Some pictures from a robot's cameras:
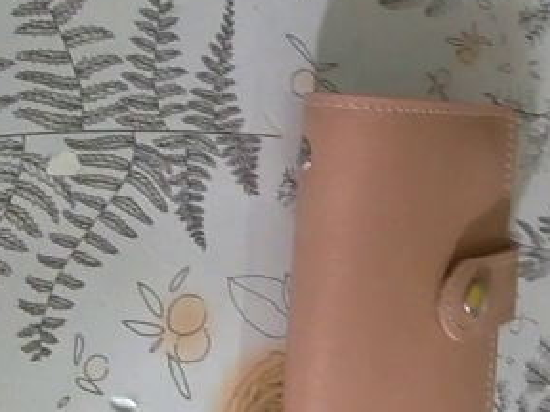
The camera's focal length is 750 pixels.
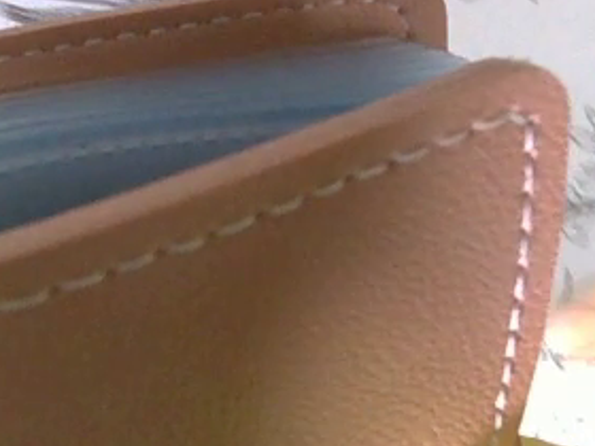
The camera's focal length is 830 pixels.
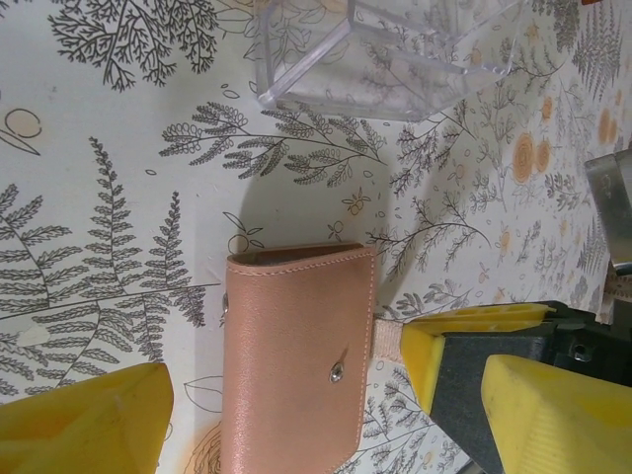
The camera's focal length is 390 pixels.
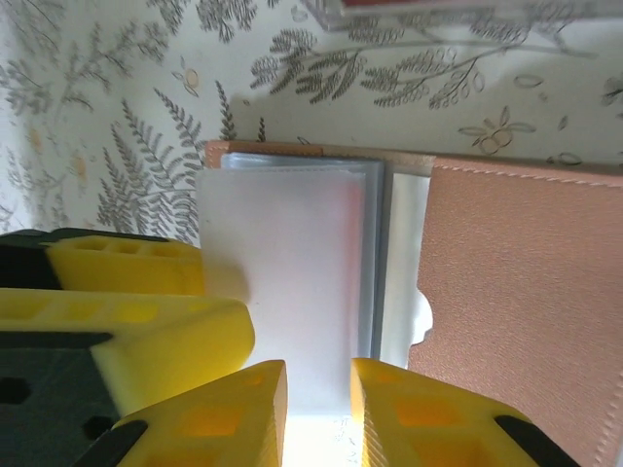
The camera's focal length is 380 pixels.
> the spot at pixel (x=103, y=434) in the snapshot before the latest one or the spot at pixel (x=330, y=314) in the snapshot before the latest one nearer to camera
The spot at pixel (x=103, y=434) in the snapshot before the latest one.
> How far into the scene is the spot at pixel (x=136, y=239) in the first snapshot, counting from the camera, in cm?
17.7 cm.
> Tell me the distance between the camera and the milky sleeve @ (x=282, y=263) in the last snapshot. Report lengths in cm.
12.7 cm.
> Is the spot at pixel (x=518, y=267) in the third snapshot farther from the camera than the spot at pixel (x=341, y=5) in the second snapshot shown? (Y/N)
Y.
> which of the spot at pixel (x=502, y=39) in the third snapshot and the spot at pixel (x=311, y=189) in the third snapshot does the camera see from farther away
The spot at pixel (x=502, y=39) in the third snapshot.
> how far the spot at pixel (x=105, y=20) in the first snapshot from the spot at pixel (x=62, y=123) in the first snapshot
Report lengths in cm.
2.5 cm.
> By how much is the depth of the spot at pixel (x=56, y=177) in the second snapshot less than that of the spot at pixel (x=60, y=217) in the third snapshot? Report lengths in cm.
4.4 cm.
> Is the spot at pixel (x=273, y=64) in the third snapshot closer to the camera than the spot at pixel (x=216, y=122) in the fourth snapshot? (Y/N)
Y.
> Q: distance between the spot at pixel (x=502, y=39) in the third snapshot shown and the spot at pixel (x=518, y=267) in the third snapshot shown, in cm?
18.4 cm.
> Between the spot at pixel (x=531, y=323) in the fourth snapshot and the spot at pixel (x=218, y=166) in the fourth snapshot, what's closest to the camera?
The spot at pixel (x=531, y=323) in the fourth snapshot.
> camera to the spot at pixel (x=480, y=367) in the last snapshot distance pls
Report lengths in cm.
11.4 cm.
